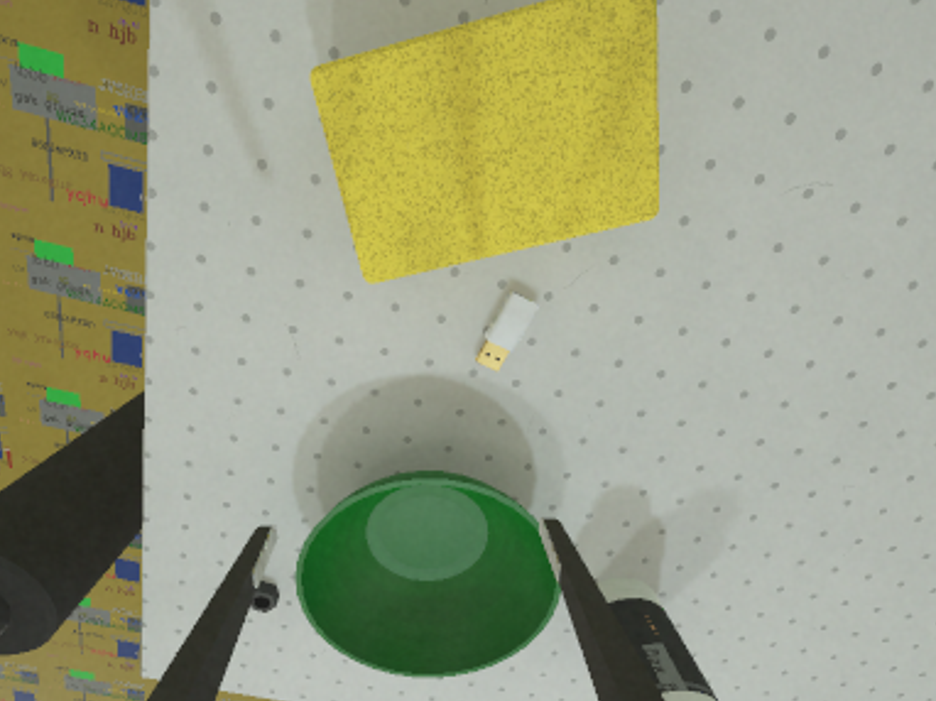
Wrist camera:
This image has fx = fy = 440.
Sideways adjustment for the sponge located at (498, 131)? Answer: Best guess: 3 centimeters right.
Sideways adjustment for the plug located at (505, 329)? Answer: Best guess: 4 centimeters right.
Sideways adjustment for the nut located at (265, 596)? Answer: Best guess: 9 centimeters left.
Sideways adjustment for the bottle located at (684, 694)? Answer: Best guess: 13 centimeters right.
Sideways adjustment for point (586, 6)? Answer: Best guess: 5 centimeters right.
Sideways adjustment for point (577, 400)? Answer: Best guess: 8 centimeters right.
